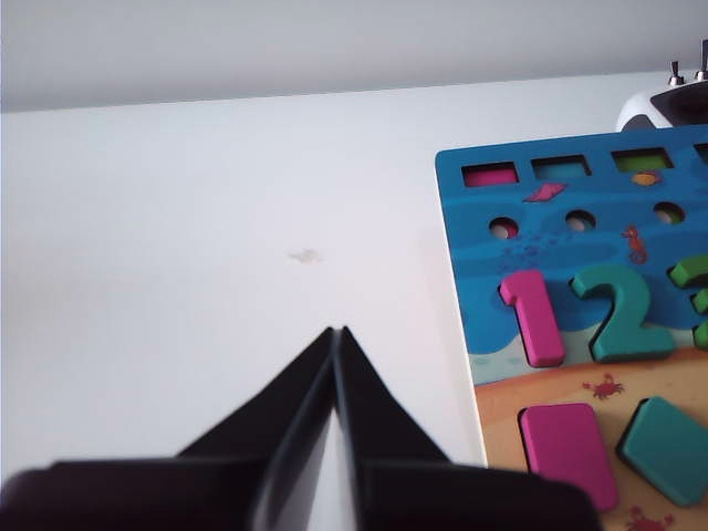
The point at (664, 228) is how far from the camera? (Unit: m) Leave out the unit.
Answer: 0.219
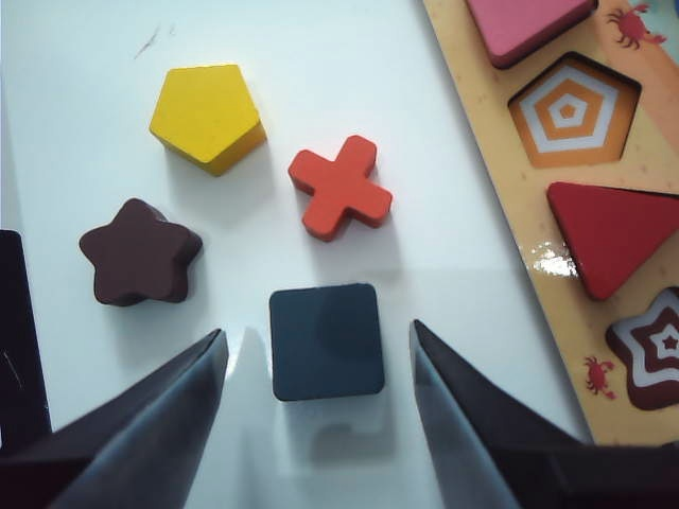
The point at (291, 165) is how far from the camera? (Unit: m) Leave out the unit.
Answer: 0.135
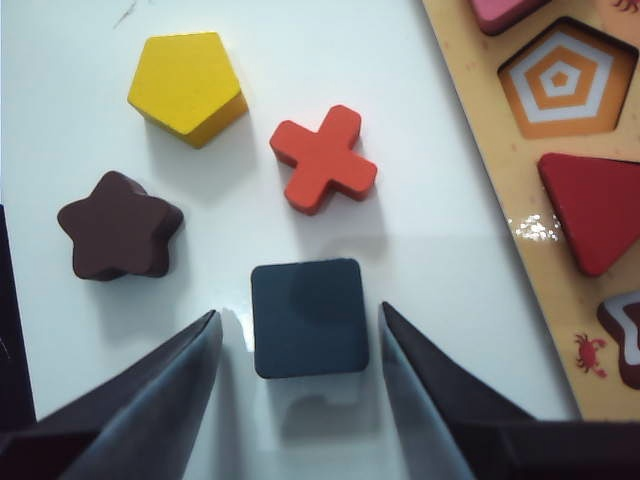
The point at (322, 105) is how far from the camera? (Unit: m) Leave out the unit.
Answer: 0.137
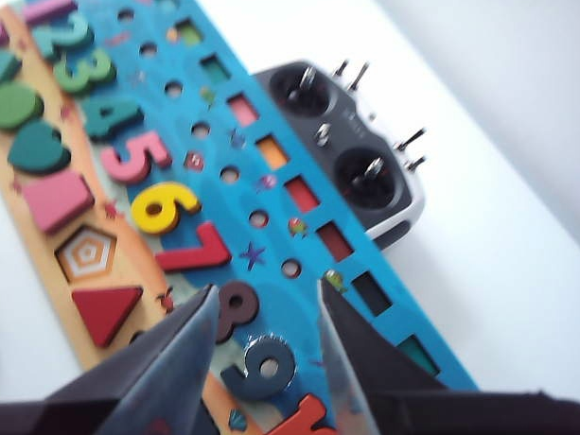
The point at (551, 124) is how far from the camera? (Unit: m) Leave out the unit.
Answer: 0.455
